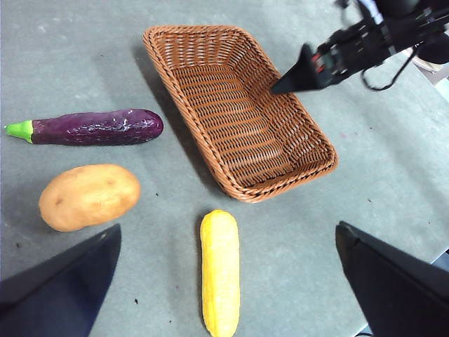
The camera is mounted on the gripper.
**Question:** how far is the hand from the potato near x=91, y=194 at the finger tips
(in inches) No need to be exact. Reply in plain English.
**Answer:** The Euclidean distance from the gripper fingertips to the potato near x=91, y=194 is 9 in.

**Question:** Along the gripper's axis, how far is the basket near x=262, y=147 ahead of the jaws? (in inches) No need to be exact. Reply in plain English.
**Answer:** Depth-wise, along the approach, the basket near x=262, y=147 lies in front of the fingers by 14 in.

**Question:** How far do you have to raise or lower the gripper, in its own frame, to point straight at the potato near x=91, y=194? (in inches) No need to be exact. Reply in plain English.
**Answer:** The up/down offset of the potato near x=91, y=194 from the tool axis, in the tool frame, is 2 in down.

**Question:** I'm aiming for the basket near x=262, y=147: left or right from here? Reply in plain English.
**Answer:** To line up with the basket near x=262, y=147, the gripper must shift right.

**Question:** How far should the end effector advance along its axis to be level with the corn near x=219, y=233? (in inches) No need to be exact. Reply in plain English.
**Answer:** Depth-wise, along the approach, the corn near x=219, y=233 lies in front of the fingers by 7 in.

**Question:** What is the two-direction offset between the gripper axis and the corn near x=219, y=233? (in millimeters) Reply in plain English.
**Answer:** To center the corn near x=219, y=233 on the tool axis, the gripper moves 12 mm left and 116 mm down.

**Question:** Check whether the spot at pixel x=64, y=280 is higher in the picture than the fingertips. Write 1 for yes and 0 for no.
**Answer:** 0.

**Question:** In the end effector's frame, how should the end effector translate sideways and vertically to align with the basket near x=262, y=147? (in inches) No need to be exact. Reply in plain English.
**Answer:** Aligning the claw with the basket near x=262, y=147 in the tool frame takes 2 in right and 3 in down.

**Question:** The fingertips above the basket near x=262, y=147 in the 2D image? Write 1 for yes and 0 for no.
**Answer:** 0.

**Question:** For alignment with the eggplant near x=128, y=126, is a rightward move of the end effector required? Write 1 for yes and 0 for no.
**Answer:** 0

